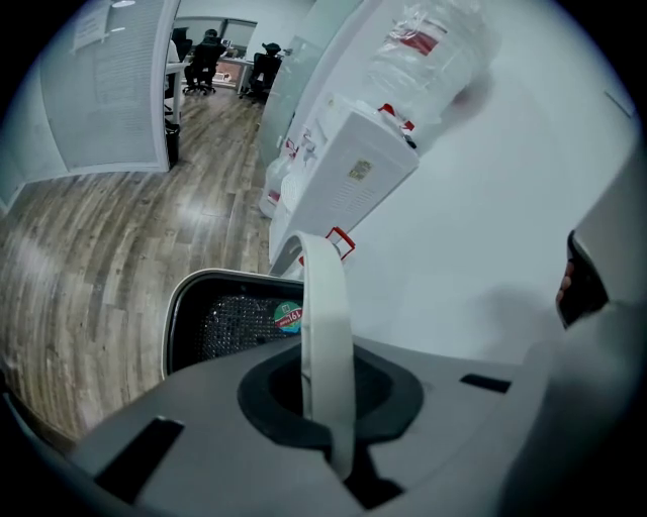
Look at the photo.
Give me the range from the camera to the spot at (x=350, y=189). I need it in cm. about 46.4 centimetres
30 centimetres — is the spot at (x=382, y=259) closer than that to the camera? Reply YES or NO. NO
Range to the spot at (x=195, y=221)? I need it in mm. about 782 millimetres
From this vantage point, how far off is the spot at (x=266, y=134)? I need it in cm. about 117.8 centimetres
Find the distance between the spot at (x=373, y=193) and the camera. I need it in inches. about 19.3 inches
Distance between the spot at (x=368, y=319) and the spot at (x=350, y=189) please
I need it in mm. about 478 millimetres
